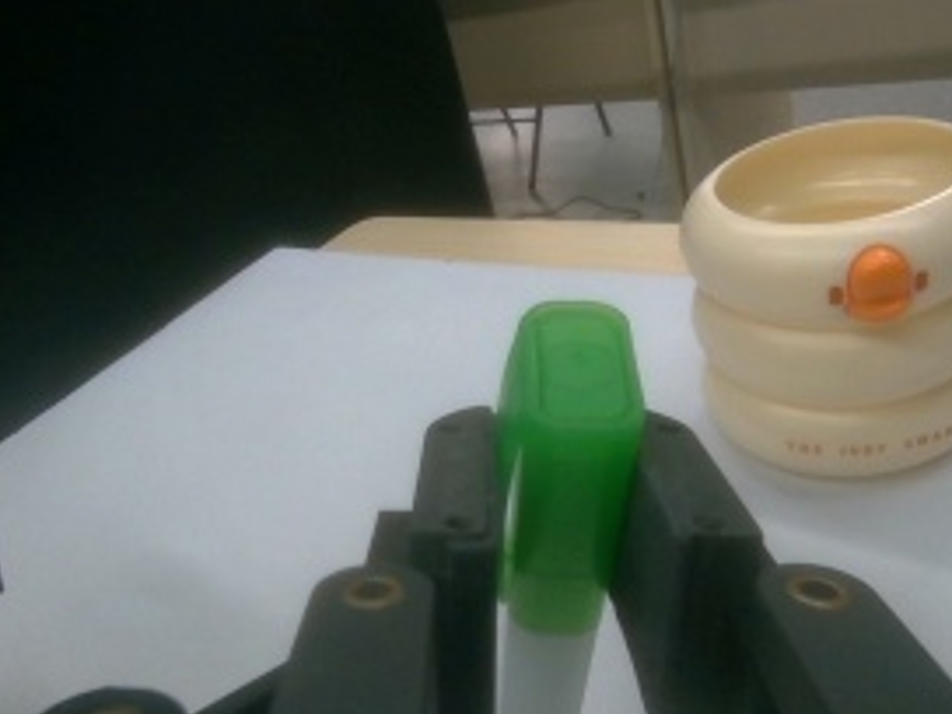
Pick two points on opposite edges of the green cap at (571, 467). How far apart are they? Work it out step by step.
Real span ≈ 1.5 cm
Edges: (502, 467), (631, 467)
Span in pixels = 631 - 502 = 129 px
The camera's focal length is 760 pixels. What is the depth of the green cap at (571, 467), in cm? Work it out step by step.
Depth = focal length * real span / span in pixels = 760 * 1.5 / 129 = 8.8 cm
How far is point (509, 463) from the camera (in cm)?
9.1
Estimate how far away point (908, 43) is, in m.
1.32
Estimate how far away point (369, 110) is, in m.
1.36
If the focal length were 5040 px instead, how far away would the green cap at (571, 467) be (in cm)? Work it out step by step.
Depth = focal length * real span / span in pixels = 5040 * 1.5 / 129 = 58.6 cm
